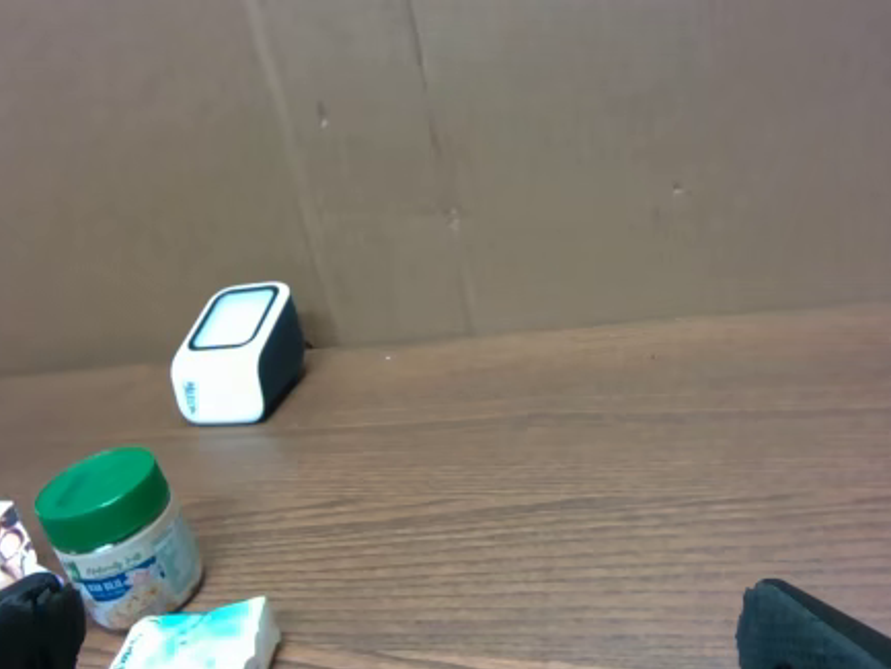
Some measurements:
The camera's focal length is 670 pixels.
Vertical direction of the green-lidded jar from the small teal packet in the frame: up
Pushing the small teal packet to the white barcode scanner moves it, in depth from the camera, farther
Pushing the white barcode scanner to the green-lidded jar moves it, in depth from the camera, closer
